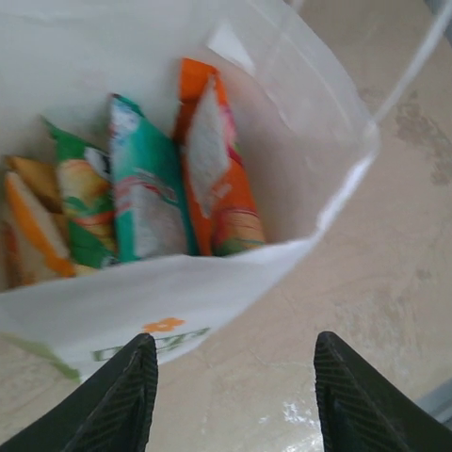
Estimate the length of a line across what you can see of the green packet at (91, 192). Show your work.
Actual span ≈ 3.3 cm
Edge pixels: (62, 198), (111, 189)
Apparent span = √((111 - 62)² + (198 - 189)²) = 50 px
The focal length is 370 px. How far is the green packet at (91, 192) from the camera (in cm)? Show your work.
Depth = focal length × actual span / apparent span = 370 × 3.3 / 50 = 24.4 cm
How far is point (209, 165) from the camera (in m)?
0.243
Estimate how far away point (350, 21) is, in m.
0.613
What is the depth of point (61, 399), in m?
0.315
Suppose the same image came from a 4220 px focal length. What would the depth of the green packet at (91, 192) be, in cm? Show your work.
Depth = focal length × actual span / apparent span = 4220 × 3.3 / 50 = 278.5 cm
